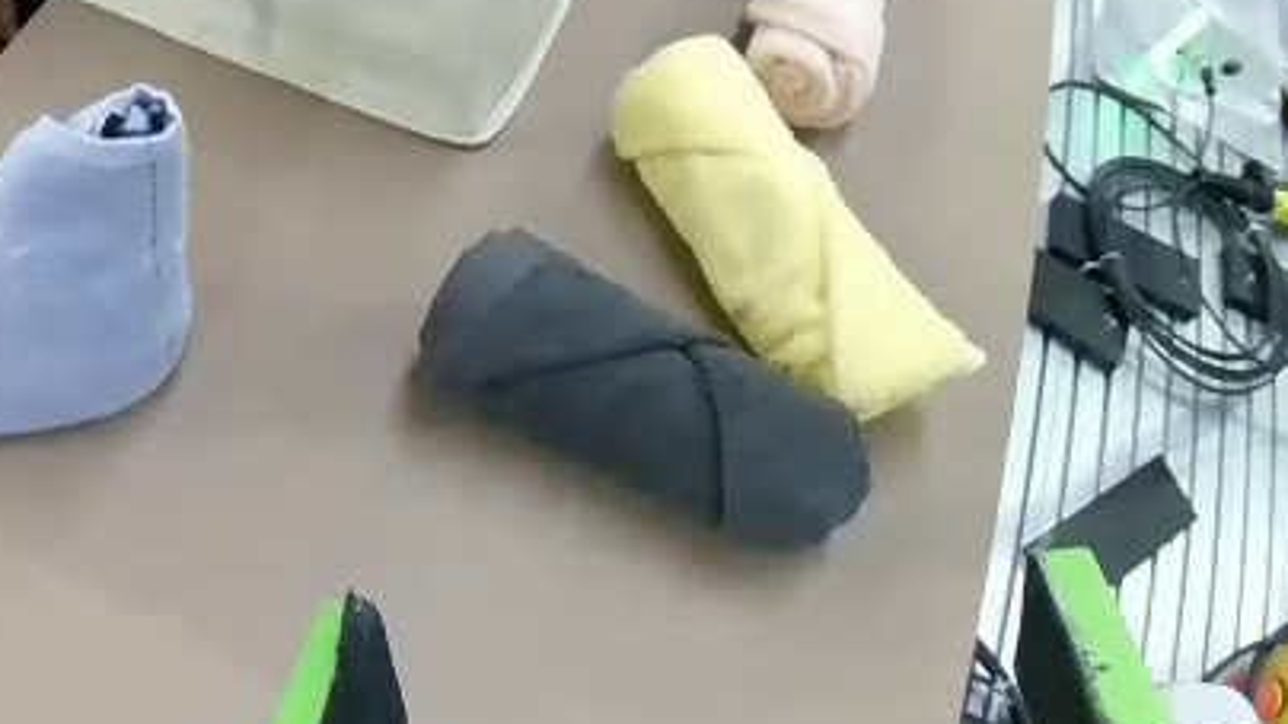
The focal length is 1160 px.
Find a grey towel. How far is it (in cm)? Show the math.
Position in the image: (549, 352)
Edge pixels: (442, 290), (852, 511)
Apparent size = sqrt((852 - 442)**2 + (511 - 290)**2) = 466 px
Real size ~ 20.4 cm
Depth = focal length * real size / apparent size = 1160 * 20.4 / 466 = 50.8 cm
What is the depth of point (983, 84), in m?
0.745
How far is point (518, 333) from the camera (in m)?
0.485
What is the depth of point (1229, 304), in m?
0.897
